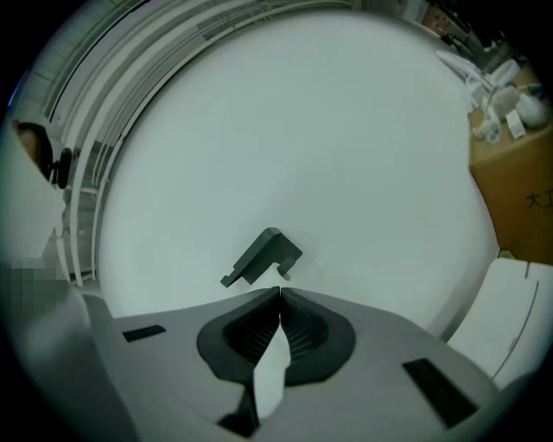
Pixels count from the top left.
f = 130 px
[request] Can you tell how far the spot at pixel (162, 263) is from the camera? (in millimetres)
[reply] 433 mm
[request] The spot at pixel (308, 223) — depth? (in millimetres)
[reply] 334 mm
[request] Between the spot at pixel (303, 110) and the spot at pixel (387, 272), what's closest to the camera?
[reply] the spot at pixel (387, 272)
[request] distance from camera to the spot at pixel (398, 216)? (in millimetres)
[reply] 289 mm
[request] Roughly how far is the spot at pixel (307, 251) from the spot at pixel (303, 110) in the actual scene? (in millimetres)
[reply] 453 mm
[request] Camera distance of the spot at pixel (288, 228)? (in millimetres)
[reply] 342 mm
